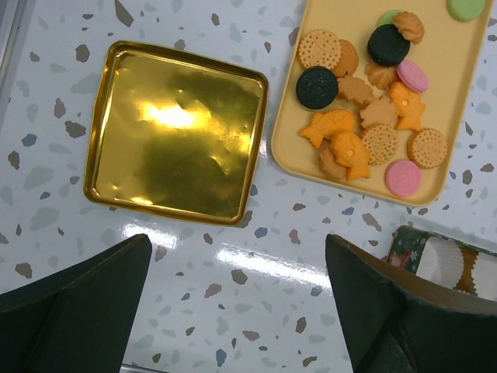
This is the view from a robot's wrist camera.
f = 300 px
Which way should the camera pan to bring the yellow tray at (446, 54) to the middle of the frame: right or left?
Right

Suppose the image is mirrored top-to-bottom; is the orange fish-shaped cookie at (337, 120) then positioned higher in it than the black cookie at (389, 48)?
Yes

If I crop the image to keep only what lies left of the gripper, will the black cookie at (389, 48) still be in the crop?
No

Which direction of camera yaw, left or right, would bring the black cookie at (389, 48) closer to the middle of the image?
Right

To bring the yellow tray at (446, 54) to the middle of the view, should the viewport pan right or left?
Right

